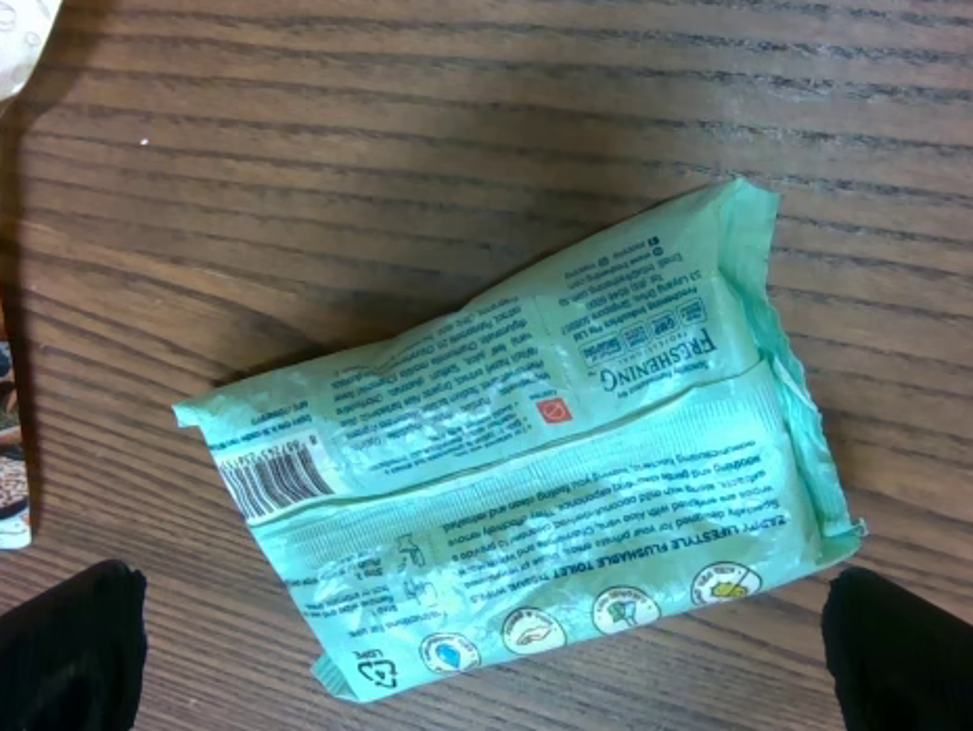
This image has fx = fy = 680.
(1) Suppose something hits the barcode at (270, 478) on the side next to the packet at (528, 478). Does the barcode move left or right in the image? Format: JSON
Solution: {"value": "left"}
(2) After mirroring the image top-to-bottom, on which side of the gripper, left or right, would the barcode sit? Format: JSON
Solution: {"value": "left"}
